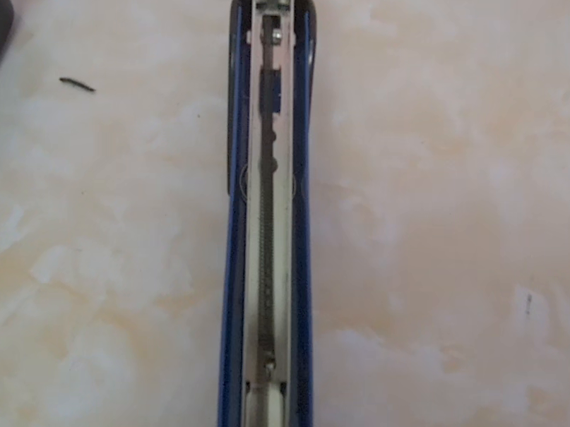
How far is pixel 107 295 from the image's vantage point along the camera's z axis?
0.147 meters

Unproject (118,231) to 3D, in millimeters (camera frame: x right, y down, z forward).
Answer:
(-55, 6, 154)

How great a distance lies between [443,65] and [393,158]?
4.3 centimetres

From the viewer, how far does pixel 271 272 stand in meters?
0.127

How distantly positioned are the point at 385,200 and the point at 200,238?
64 millimetres

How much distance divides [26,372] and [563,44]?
221mm

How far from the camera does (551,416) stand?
0.147 metres

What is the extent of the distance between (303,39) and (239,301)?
80mm

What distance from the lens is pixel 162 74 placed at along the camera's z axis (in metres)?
0.173

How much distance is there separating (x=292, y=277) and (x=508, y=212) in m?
0.086

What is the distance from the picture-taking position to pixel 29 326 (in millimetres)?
143

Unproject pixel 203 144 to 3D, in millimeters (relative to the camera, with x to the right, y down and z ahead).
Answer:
(-29, -22, 165)

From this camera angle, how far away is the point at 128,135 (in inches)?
6.48

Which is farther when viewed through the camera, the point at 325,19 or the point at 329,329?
the point at 325,19

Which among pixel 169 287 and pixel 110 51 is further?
pixel 110 51

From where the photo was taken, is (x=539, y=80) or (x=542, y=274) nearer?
(x=542, y=274)

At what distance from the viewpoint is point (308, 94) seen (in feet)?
0.494

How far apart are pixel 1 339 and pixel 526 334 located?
16.4 centimetres

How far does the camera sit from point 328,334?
14.9 cm

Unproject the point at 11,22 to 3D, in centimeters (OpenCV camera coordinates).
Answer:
(-9.9, -6.4, 16.8)

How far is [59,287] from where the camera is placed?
0.147m
